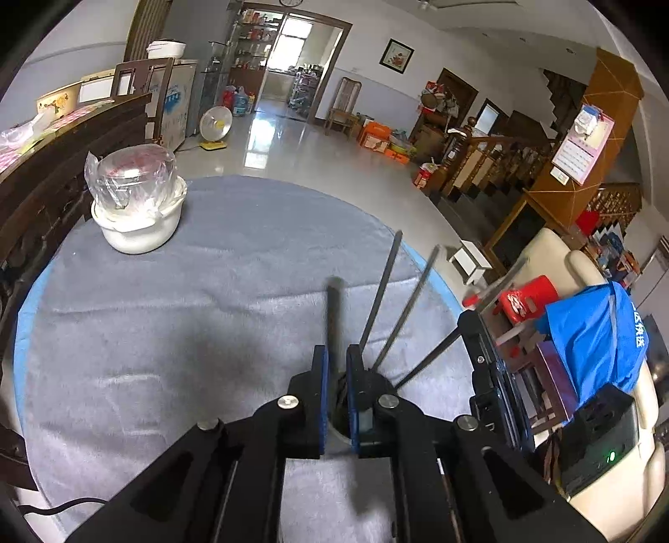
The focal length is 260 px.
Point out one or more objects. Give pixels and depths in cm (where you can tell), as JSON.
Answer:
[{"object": "white pot", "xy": [138, 226], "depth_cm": 28.1}, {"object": "round holder", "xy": [341, 432]}]

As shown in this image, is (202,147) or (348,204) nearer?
(348,204)

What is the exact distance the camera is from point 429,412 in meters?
0.331

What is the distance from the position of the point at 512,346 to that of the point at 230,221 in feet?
5.983

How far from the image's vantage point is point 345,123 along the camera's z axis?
3.614 metres

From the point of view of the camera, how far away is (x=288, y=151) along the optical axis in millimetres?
2470

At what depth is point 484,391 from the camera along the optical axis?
0.386 ft

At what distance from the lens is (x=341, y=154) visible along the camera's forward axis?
290.6 cm

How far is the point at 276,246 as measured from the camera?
460mm

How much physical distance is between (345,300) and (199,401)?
0.901ft

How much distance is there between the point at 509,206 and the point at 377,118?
270.0 centimetres

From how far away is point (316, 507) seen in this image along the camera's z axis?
20.4 centimetres

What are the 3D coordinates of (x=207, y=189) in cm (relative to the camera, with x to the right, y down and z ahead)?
(-29.0, -22.5, 51.0)

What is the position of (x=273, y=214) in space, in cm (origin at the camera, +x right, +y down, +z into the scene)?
(-12.9, -15.5, 52.3)

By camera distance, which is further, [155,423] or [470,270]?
[470,270]

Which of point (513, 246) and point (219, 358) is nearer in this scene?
point (219, 358)

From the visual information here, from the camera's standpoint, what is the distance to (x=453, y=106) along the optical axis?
140.70 inches

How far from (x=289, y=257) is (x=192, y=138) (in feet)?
8.409
